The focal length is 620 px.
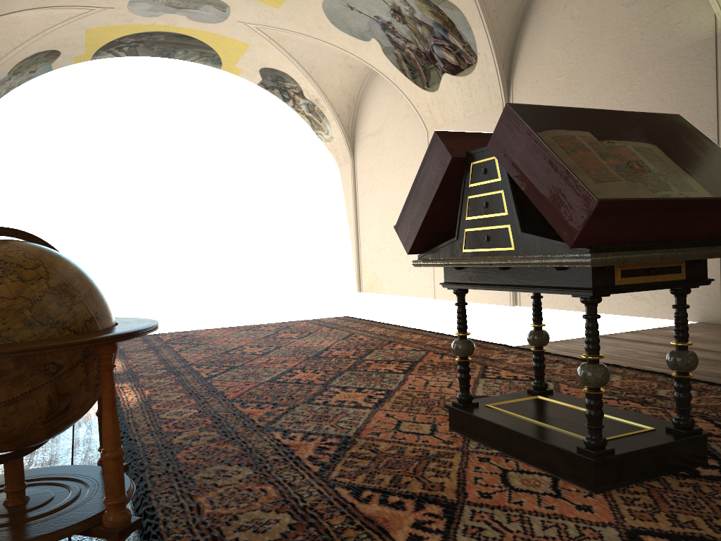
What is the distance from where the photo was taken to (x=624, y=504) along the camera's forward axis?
9.53ft

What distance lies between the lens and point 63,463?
401 centimetres

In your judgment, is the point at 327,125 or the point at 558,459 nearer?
the point at 558,459

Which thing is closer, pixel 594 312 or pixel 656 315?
pixel 594 312

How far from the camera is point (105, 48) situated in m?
17.5

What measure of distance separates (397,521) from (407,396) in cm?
246

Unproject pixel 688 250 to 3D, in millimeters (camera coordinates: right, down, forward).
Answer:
(1610, -160, 3066)

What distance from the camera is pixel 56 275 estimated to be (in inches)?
100

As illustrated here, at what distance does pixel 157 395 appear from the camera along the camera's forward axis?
5.82 meters

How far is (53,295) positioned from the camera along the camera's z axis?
2.47 m

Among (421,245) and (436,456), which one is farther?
(421,245)

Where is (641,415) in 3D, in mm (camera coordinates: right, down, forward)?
(1679, 793, 3727)

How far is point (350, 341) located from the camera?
8.71 metres

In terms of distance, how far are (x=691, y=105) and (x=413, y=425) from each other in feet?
24.2

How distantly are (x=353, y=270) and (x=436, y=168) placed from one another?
16.6 metres

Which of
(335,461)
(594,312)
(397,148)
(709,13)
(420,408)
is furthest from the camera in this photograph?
(397,148)

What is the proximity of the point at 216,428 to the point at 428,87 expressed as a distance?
39.1 ft

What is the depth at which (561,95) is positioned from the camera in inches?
450

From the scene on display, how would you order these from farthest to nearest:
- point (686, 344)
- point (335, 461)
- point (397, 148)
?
point (397, 148), point (335, 461), point (686, 344)

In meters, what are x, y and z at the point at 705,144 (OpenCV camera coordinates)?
(1.89, -0.76, 3.41)

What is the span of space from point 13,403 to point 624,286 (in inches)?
108

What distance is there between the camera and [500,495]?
308 cm

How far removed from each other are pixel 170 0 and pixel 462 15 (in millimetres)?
7188
